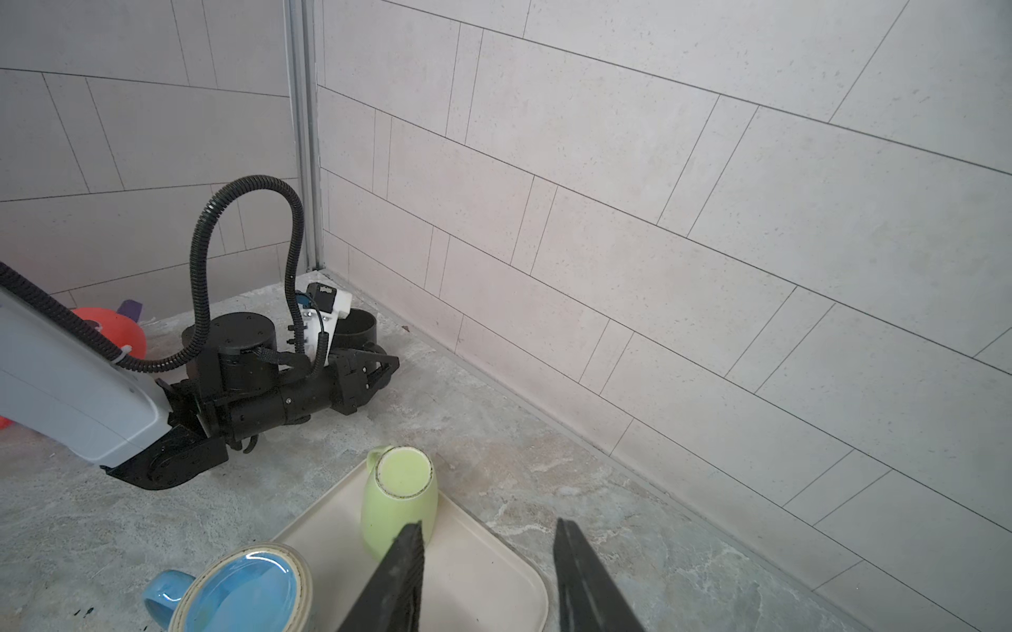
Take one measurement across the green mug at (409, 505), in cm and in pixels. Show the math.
Real span ≈ 7.5 cm
Edges: (362, 502), (437, 507)
Span in the image = √((437 − 362)² + (507 − 502)²) = 75 px
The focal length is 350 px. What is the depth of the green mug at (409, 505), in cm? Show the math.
Depth = focal length × real span ÷ span in the image = 350 × 7.5 ÷ 75 = 35.0 cm
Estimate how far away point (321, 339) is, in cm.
39.2
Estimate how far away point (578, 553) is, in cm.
7.9
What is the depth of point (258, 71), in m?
0.603
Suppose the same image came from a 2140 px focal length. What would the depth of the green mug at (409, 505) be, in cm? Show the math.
Depth = focal length × real span ÷ span in the image = 2140 × 7.5 ÷ 75 = 214.0 cm
